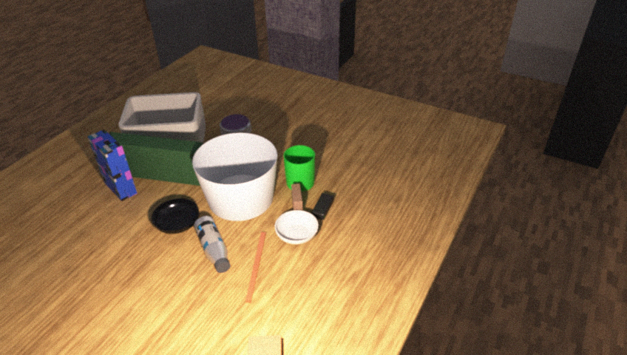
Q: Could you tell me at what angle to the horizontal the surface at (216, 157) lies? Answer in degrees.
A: 82°
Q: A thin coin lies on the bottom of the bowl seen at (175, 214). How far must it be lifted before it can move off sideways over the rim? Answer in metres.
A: 0.022 metres
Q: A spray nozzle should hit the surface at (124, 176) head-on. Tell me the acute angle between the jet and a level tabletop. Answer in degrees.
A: 0°
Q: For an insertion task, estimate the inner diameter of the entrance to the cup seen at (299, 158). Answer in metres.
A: 0.070 metres
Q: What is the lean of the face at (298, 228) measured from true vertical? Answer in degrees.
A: 90°
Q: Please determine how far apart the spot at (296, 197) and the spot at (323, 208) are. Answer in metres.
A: 0.067 metres
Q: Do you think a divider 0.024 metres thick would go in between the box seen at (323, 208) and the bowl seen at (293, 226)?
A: No
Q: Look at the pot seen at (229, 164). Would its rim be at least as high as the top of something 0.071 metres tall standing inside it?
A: Yes
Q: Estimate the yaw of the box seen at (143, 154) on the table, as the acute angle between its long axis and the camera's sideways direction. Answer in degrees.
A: 12°
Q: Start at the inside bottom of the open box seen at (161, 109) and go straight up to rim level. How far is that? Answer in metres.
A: 0.089 metres
